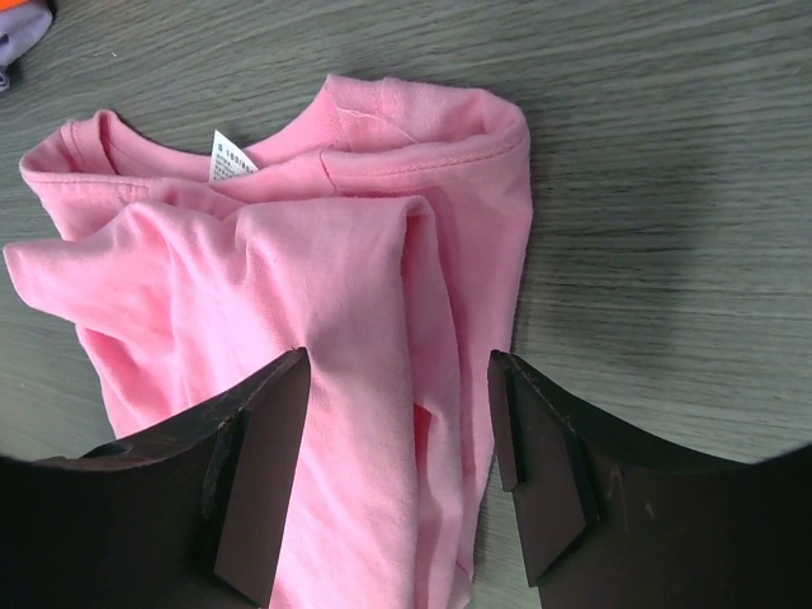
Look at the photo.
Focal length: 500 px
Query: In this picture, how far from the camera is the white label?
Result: ~20.3 cm
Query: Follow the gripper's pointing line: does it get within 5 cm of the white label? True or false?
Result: False
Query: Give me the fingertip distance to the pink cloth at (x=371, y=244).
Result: ~3.7 cm
